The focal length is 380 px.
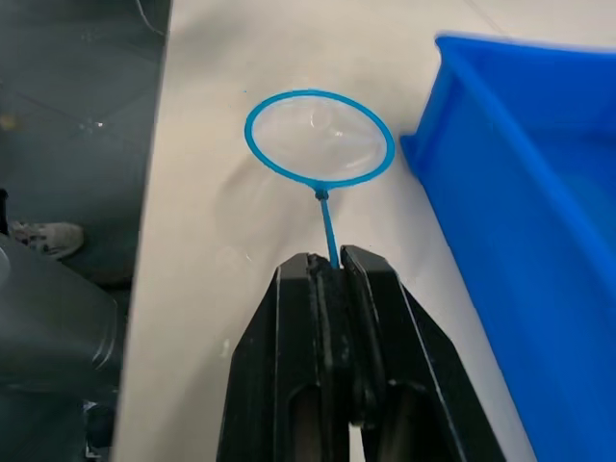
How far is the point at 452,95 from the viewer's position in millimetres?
188

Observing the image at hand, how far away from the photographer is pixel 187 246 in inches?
6.98

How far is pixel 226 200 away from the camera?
7.75 inches

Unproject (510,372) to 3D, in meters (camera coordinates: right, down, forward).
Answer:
(0.087, 0.062, 0.160)

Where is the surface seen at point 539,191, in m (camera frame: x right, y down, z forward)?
(0.082, -0.013, 0.131)

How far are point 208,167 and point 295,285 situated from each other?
0.156m

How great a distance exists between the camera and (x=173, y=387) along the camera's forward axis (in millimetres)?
137

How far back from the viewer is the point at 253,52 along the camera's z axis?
0.296 meters

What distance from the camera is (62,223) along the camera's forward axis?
0.879 metres

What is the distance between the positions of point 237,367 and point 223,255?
0.384 feet

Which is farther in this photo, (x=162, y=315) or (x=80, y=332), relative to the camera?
(x=80, y=332)

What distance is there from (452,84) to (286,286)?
0.160 m

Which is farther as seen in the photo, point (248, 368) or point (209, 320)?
point (209, 320)

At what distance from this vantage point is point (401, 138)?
0.785 feet

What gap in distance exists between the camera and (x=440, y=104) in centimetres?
19.6

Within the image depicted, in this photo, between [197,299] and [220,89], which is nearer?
[197,299]

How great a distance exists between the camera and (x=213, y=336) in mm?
151

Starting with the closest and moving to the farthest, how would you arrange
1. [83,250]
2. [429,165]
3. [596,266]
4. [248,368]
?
[248,368] → [596,266] → [429,165] → [83,250]

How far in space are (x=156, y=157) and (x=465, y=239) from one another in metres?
0.174

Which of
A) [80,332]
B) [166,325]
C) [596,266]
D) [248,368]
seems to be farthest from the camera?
[80,332]

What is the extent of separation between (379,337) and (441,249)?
0.148m

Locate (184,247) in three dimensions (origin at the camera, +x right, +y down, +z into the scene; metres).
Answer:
(-0.058, 0.009, 0.177)

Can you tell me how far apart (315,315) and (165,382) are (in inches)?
3.91
